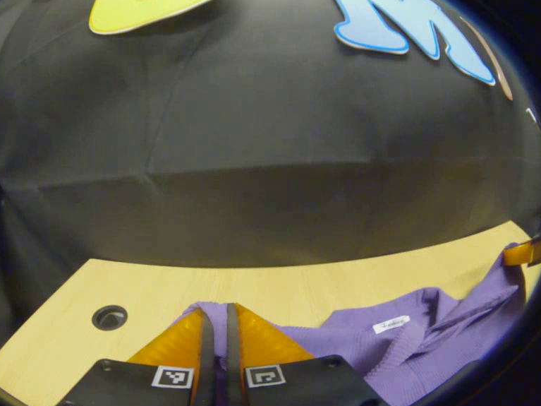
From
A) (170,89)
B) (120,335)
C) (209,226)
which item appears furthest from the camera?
(209,226)

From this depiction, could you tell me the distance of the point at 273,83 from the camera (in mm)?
246

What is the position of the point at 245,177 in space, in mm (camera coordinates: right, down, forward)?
(-32, -37, 287)

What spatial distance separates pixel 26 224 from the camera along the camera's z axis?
1.050ft

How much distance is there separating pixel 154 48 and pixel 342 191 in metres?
0.349

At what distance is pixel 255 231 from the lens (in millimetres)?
322

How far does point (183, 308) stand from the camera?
0.822 feet

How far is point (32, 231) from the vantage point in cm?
32.9

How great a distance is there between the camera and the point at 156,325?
217 millimetres

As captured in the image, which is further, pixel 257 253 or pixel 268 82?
pixel 257 253

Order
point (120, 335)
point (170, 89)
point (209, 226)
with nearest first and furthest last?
point (120, 335)
point (170, 89)
point (209, 226)

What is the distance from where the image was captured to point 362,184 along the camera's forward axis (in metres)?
0.298

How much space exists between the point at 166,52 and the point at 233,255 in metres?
0.358

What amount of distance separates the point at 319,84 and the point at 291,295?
1.031ft

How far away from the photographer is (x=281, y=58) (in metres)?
0.233

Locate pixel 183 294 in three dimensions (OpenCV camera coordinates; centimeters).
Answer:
(-11.6, 14.8, 27.8)

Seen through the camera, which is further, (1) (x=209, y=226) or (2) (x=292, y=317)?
(1) (x=209, y=226)

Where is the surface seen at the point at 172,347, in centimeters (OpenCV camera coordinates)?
(-4.0, 7.7, 7.7)

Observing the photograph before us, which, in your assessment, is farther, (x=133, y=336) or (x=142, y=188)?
(x=142, y=188)

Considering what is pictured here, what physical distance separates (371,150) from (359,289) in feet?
0.715

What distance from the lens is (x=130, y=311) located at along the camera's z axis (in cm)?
22.9

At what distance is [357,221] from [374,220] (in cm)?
3.0

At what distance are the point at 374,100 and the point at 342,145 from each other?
0.292 feet
